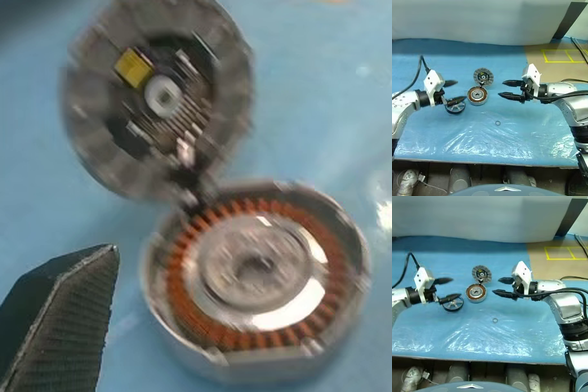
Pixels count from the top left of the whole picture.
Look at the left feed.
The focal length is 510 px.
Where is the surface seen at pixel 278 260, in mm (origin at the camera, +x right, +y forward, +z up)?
(31, 189, -24)

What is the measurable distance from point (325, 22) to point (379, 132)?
0.400 ft

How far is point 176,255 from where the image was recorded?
194 millimetres

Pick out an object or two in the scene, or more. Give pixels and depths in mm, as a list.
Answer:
- upright lid (154, 97): 192 mm
- motor housing (250, 278): 185 mm

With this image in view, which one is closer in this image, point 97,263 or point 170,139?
point 97,263

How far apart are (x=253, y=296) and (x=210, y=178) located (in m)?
0.051

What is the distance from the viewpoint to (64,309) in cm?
7.9

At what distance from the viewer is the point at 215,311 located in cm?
17.8

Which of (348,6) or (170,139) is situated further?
(348,6)

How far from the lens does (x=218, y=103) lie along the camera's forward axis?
0.653ft

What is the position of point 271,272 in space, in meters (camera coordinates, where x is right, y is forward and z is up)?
(0.028, 0.186, -0.028)

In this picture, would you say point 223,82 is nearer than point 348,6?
Yes

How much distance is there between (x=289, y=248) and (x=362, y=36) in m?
0.208

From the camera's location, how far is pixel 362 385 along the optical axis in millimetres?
176

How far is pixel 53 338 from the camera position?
2.94 inches

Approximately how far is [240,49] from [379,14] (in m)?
0.211

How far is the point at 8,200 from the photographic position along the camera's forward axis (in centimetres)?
27.1

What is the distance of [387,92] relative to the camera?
0.292m
